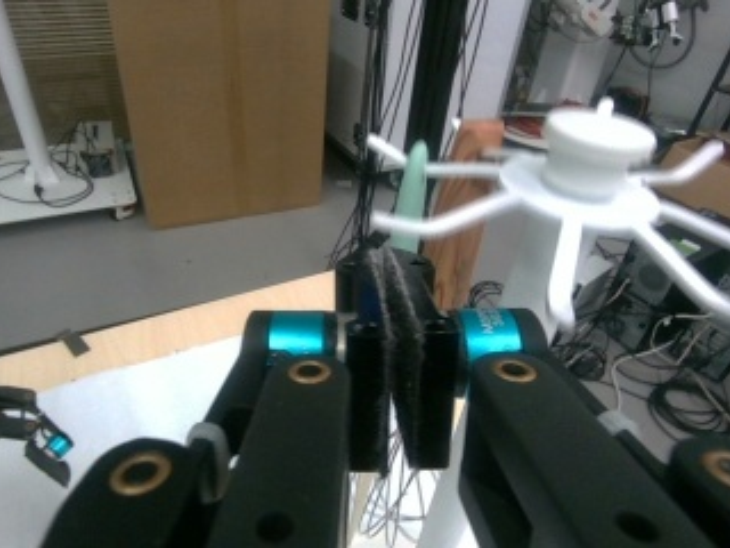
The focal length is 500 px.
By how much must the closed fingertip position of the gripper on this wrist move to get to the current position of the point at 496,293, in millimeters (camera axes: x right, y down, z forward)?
(434, 59, 1581)

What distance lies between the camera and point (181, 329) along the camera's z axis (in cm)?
66.2

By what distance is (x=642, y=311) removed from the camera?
1.566 metres

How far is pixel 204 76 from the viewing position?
5.450 feet

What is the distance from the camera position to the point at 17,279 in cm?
159.6

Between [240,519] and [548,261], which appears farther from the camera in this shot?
[548,261]

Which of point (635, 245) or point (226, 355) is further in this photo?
point (635, 245)

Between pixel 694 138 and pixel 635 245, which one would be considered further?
pixel 694 138

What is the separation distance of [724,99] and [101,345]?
10.746 feet

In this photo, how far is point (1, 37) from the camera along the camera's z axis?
160.3cm

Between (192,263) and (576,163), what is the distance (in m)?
1.774

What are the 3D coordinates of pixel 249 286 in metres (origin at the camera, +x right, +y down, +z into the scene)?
(-0.401, 0.043, 1.696)

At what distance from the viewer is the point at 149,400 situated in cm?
55.3

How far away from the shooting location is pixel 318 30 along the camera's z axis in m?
1.748

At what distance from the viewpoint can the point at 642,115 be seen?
2.928 meters

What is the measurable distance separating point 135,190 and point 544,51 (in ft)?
7.510

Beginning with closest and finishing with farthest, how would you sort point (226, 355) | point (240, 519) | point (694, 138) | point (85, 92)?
point (240, 519) → point (226, 355) → point (85, 92) → point (694, 138)

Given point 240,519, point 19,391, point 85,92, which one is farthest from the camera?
point 85,92

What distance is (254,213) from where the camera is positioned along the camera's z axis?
6.779ft

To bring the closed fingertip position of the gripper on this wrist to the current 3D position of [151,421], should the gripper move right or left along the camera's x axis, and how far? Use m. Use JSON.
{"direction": "left", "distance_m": 0.237}

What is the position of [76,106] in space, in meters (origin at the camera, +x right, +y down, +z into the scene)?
(-1.300, -0.756, 2.129)

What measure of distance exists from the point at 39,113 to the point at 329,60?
4.311 ft

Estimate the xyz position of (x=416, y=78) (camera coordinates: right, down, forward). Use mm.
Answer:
(138, -536, 1371)

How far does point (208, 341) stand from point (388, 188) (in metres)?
1.822

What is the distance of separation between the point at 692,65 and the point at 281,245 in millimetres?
2493

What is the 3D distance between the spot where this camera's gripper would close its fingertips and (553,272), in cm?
5.3

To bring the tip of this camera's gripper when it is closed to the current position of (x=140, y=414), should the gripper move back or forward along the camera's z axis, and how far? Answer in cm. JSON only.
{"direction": "forward", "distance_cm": 42.5}
